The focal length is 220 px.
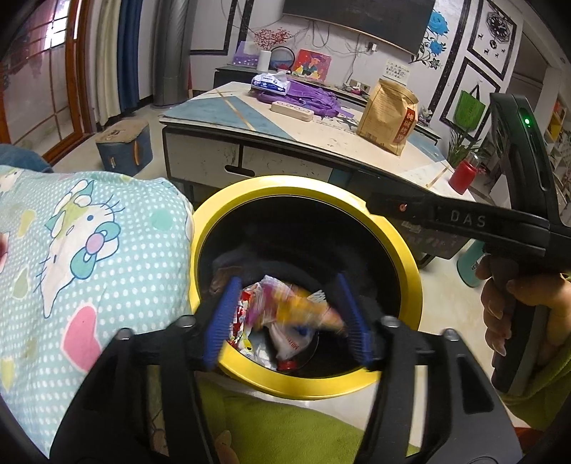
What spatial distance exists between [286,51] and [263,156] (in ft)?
5.385

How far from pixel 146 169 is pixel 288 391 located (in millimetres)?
1282

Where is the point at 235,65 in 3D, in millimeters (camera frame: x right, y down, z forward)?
(-456, -1470, 1559)

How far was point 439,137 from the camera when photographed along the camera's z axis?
1.404 m

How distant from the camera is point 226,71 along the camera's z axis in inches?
55.37

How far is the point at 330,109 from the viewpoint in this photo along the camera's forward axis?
0.829 meters

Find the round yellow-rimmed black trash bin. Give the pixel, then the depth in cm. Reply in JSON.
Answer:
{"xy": [403, 246], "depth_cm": 25.8}

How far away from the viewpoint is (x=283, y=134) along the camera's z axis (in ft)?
2.020

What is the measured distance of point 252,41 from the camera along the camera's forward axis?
1.441m

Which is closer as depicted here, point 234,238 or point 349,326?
point 349,326

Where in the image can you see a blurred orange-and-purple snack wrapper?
[300,307]

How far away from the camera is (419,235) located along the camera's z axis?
75.4 cm

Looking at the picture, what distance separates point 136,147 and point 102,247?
3.679 feet

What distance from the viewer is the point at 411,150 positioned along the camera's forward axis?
832 mm

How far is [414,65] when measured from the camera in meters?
1.339

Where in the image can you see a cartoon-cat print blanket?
(79, 250)

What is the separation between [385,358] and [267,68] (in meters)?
2.030

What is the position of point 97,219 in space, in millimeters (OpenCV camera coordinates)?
(-140, -6, 119)

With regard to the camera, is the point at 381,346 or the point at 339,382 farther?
the point at 339,382

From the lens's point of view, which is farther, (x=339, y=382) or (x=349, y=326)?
(x=339, y=382)
